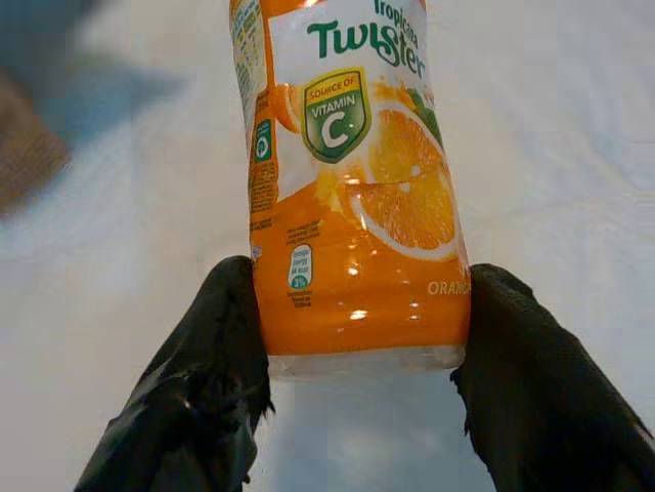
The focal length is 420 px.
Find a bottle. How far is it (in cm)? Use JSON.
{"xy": [354, 206], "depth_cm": 8.0}
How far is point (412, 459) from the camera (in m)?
0.14
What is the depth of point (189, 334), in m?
0.07
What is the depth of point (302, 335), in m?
0.08
